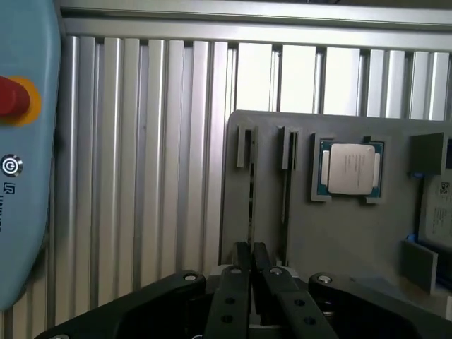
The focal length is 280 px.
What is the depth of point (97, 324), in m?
0.075
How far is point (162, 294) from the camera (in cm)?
9.1
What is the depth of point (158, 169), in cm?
25.3
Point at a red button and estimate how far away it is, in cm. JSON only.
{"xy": [15, 98], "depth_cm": 19.3}
